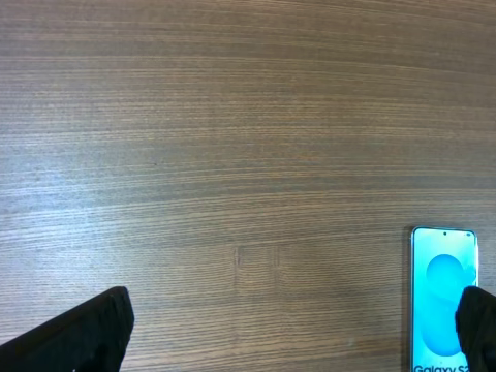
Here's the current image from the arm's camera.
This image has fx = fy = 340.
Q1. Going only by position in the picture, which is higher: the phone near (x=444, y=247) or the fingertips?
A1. the phone near (x=444, y=247)

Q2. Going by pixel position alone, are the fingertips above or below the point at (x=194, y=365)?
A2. above

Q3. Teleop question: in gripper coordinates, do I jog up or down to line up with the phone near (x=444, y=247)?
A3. down

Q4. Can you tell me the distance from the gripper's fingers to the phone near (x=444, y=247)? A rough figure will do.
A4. 28 centimeters

